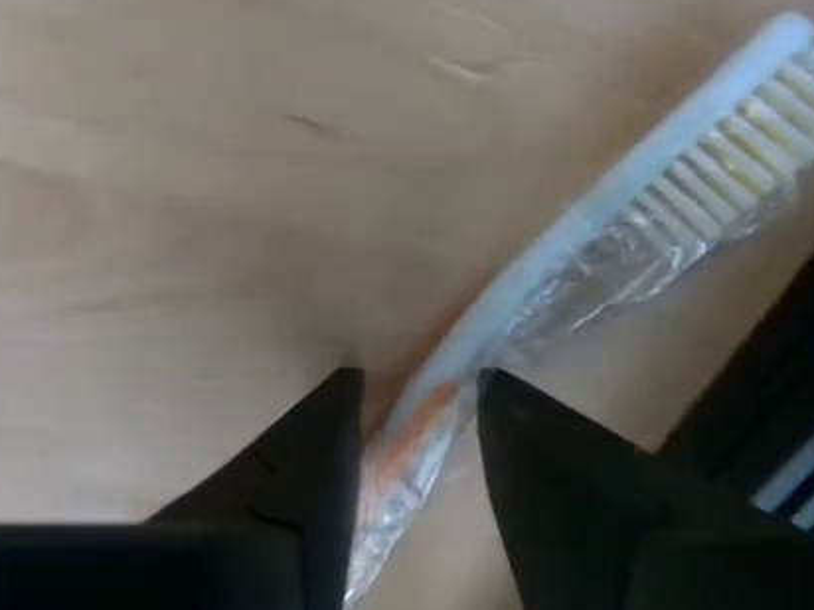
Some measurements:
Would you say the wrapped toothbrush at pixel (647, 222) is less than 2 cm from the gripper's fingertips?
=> No.
